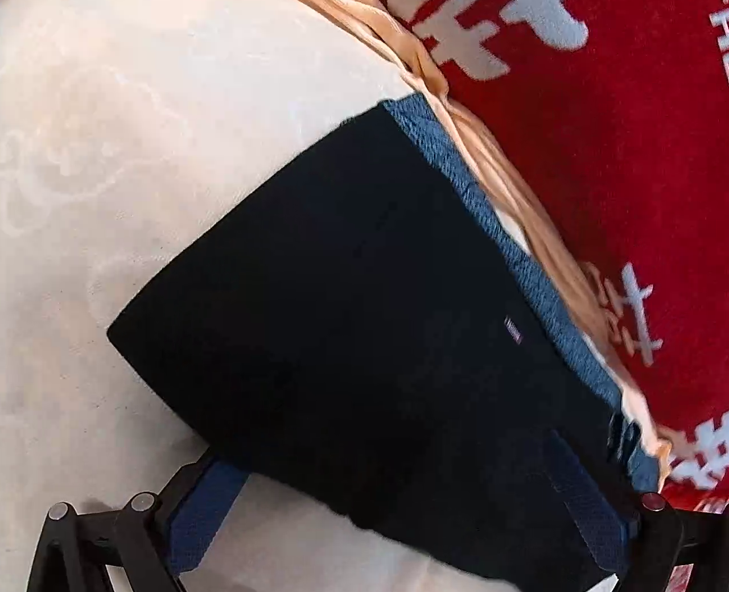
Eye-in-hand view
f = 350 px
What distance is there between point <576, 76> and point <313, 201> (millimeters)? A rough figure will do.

Straight line: 173 mm.

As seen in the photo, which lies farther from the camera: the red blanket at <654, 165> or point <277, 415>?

The red blanket at <654, 165> sits farther back.

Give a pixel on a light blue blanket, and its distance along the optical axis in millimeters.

I can't see the light blue blanket here.

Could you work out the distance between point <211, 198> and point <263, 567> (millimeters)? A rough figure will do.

It's about 135 mm.

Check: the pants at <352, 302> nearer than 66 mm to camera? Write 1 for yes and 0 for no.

0

